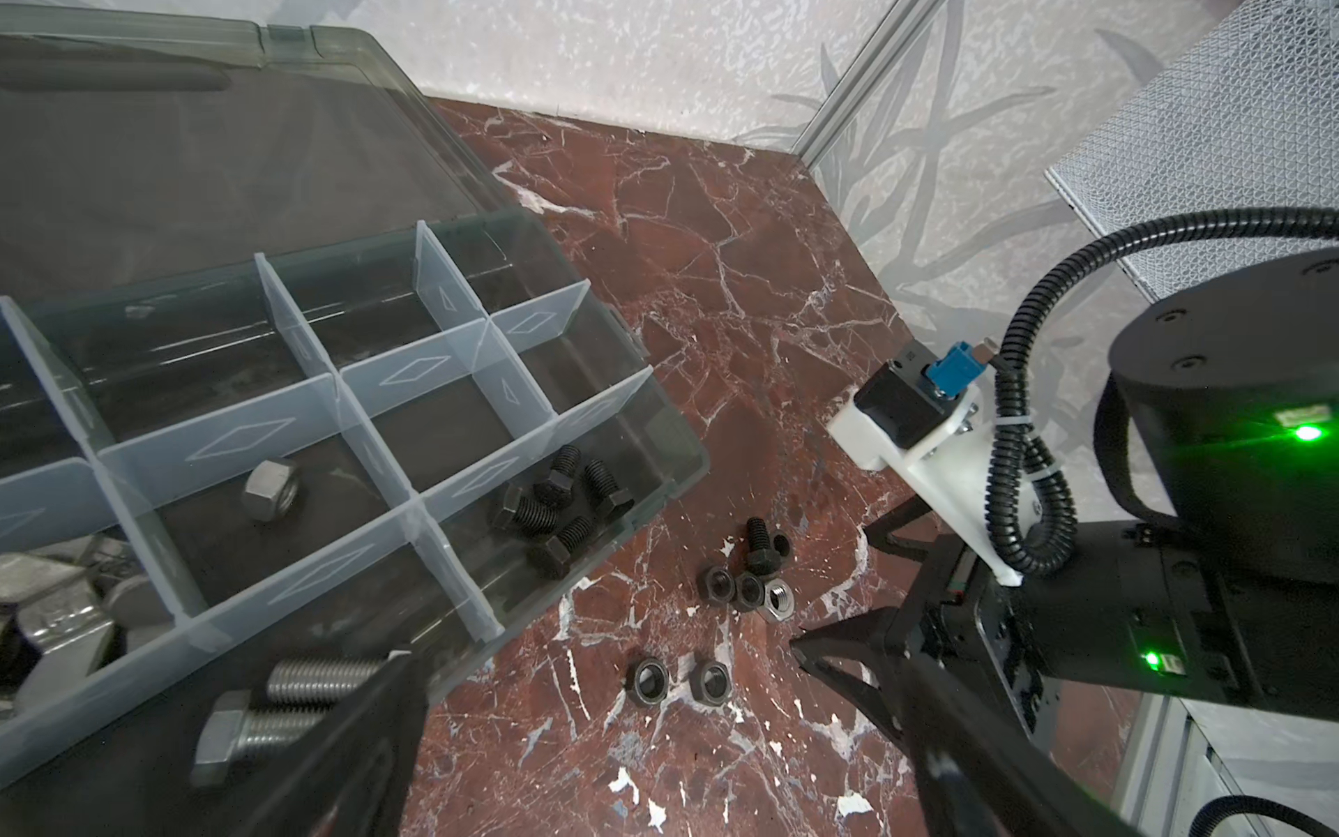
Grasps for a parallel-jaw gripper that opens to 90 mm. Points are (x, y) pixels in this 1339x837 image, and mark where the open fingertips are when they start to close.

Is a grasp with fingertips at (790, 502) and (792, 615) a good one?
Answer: No

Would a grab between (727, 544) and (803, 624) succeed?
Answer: Yes

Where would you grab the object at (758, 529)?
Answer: [[744, 637], [757, 502]]

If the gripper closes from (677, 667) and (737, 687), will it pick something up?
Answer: Yes

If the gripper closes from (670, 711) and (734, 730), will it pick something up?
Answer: No

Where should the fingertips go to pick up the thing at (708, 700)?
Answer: [[703, 642], [711, 731]]

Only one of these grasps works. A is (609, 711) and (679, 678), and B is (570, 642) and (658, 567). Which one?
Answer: A

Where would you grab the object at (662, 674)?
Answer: [[640, 638], [646, 732]]

